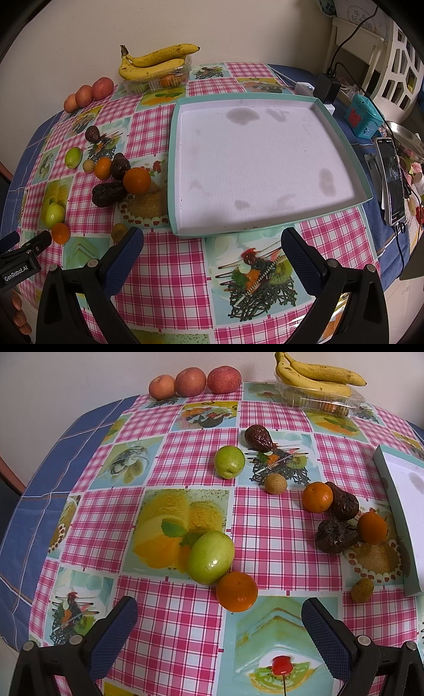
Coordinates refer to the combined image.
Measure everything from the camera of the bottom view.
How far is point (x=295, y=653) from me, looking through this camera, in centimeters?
Estimated at 14.0 centimeters.

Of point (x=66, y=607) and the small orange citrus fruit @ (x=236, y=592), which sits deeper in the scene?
Point (x=66, y=607) is more distant.

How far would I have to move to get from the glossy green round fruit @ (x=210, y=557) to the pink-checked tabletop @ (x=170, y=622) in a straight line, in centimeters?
It's about 7.8 centimeters.

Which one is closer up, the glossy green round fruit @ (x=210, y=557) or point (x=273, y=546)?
That would be the glossy green round fruit @ (x=210, y=557).

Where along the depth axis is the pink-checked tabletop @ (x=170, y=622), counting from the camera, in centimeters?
It's 17.2 centimeters away.

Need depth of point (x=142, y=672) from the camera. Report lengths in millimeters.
Point (x=142, y=672) sits about 146 millimeters away.

